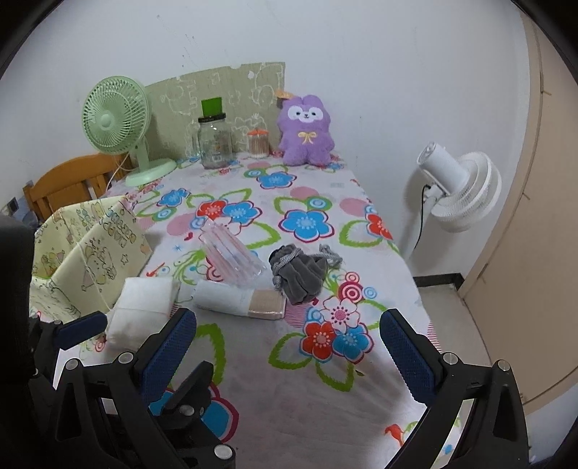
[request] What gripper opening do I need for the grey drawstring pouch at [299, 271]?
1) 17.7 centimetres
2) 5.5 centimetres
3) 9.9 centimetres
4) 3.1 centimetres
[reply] 2) 5.5 centimetres
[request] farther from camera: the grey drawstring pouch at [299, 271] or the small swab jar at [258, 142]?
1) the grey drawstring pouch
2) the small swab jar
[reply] 2) the small swab jar
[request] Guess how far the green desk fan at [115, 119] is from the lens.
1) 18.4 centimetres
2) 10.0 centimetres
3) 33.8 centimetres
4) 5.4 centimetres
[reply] 3) 33.8 centimetres
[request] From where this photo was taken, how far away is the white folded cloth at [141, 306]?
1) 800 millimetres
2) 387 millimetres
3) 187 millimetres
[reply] 3) 187 millimetres
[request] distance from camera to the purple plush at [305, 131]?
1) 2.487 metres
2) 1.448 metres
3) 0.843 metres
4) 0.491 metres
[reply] 4) 0.491 metres
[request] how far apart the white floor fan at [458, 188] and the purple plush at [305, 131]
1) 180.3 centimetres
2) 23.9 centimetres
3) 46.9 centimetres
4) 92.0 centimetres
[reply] 3) 46.9 centimetres
